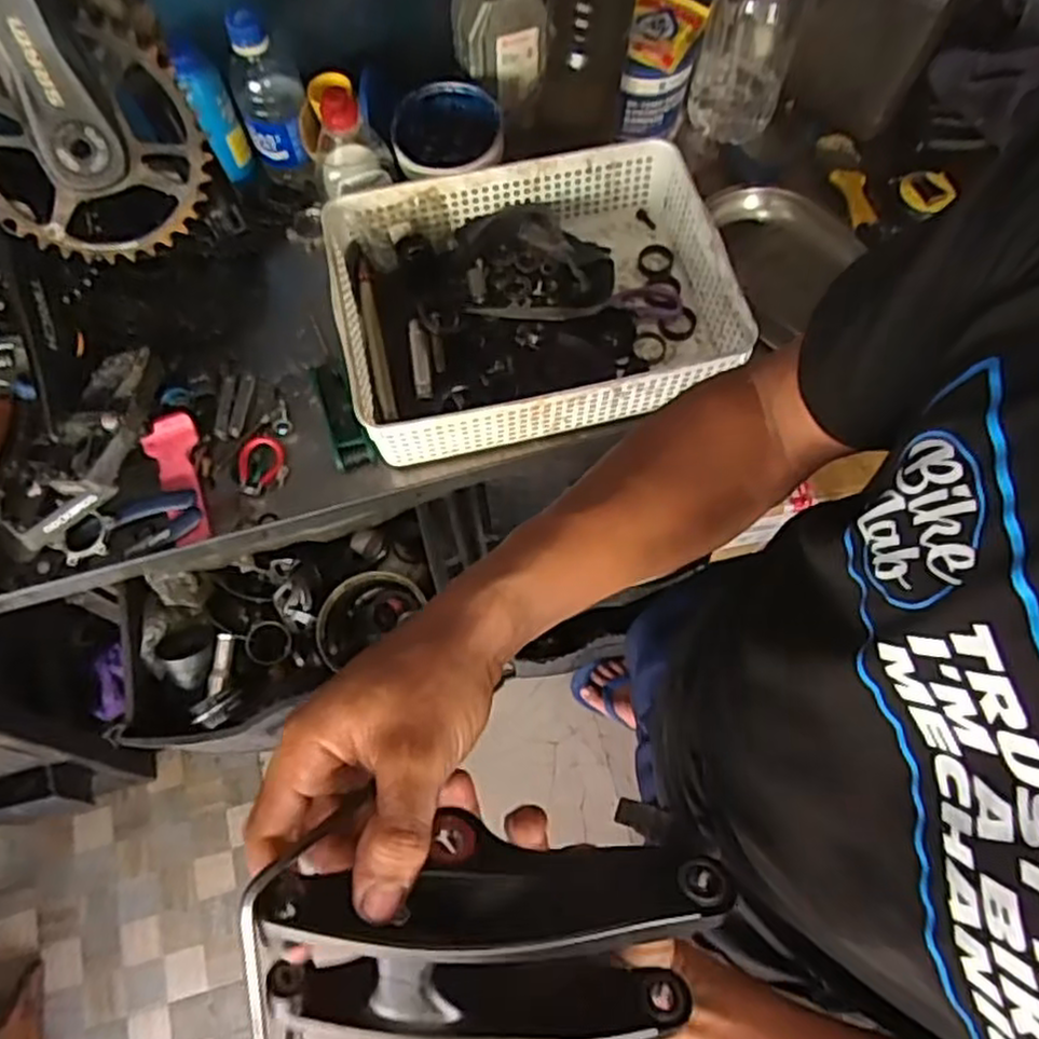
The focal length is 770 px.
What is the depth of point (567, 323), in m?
0.65
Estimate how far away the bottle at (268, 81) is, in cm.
71.1
